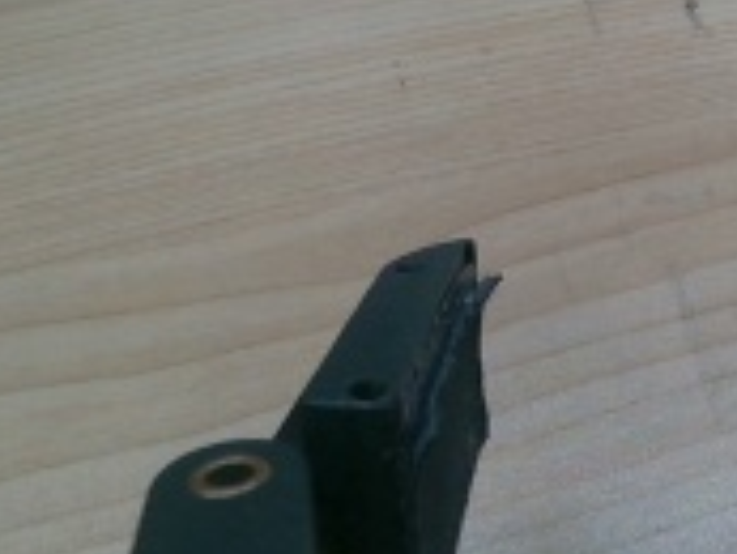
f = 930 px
Looking through the camera, the point at x=40, y=23 is about 22.8 centimeters away.
From where the picture was taken, the point at x=551, y=125 is about 17.8 centimeters away.
As the crow flies, the point at x=164, y=360 to the point at x=551, y=125 is 8.2 centimeters.
From the viewpoint of this photo, the point at x=632, y=240 is 16.0 centimeters away.
The direct distance between the point at x=2, y=534 and the point at x=632, y=240 works out to 11.3 centimeters.
